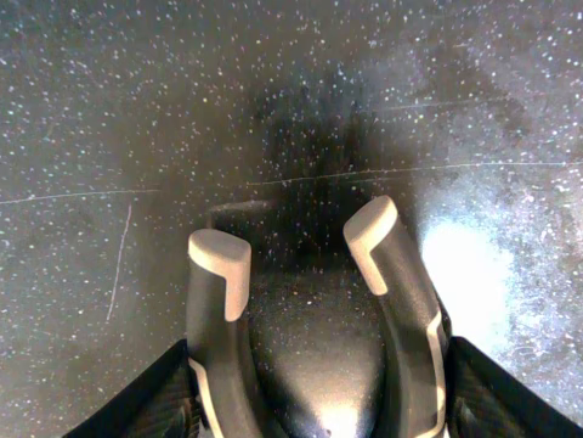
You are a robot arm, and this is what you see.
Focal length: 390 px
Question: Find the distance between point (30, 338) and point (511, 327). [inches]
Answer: 4.8in

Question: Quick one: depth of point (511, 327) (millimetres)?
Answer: 98mm

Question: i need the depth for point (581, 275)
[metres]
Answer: 0.094m

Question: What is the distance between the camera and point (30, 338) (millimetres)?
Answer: 101mm

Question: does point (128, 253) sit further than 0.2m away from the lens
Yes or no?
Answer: no

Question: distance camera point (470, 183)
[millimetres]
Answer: 90mm

